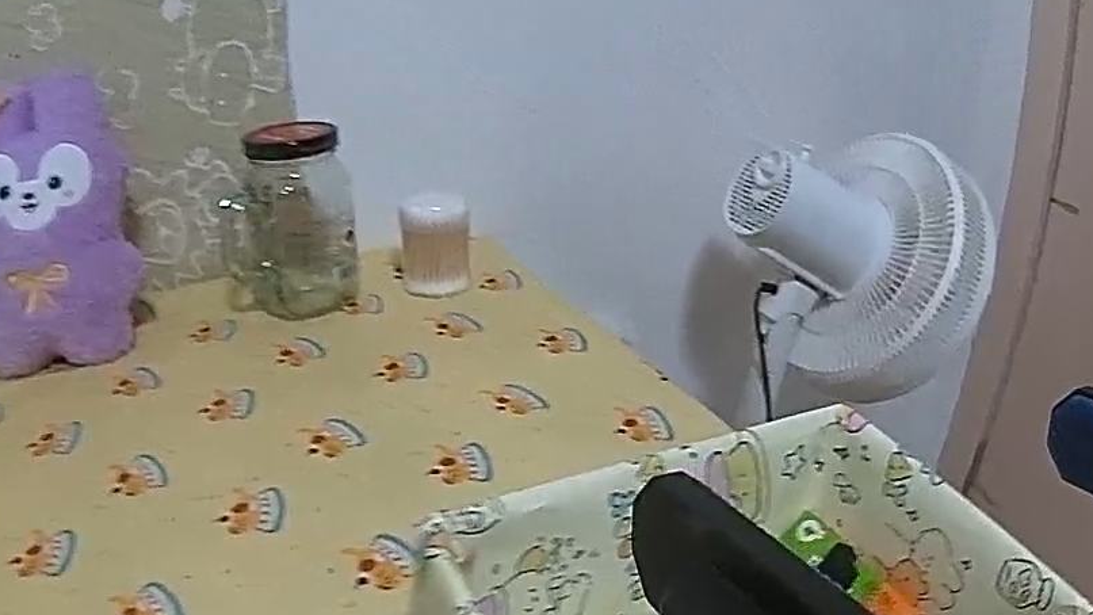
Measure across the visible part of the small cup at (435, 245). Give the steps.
Actual span ~ 8.3 cm
Endpoints: (434, 192), (436, 295)
Span in pixels = sqrt((436 - 434)**2 + (295 - 192)**2) = 103 px
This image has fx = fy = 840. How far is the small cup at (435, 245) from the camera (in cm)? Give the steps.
Depth = focal length * actual span / span in pixels = 840 * 8.3 / 103 = 67.7 cm
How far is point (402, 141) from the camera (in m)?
0.714
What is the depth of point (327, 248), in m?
0.615
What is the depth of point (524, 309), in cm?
63.5
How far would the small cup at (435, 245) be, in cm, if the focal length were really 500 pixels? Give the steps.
Depth = focal length * actual span / span in pixels = 500 * 8.3 / 103 = 40.3 cm
